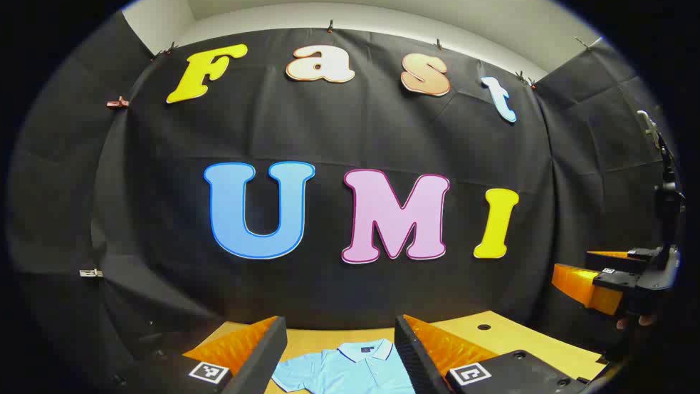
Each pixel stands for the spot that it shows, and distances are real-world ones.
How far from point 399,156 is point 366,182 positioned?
14.1 cm

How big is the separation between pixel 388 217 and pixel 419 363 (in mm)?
602

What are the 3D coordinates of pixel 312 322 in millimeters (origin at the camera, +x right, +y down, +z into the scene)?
(-129, 478, 667)

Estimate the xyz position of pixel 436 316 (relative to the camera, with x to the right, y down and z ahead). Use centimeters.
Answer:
(32.8, 50.2, 71.2)

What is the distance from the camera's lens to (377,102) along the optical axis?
0.692m

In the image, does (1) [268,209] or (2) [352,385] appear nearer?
(2) [352,385]

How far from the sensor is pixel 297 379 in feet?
1.237

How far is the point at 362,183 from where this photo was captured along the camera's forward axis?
67.0 cm

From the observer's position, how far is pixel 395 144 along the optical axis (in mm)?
690

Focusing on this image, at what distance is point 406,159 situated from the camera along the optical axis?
69.1 centimetres

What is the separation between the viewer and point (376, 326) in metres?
0.689

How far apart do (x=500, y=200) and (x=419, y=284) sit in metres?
0.459

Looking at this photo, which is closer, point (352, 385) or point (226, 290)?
point (352, 385)

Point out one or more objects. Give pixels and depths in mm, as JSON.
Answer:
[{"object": "table", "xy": [515, 337], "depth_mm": 467}, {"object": "booth wall", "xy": [344, 133], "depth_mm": 675}]

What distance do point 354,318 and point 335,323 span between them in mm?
68

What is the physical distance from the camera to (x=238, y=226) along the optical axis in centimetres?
60.4

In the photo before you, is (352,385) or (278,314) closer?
(352,385)

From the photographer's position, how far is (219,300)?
0.615 m
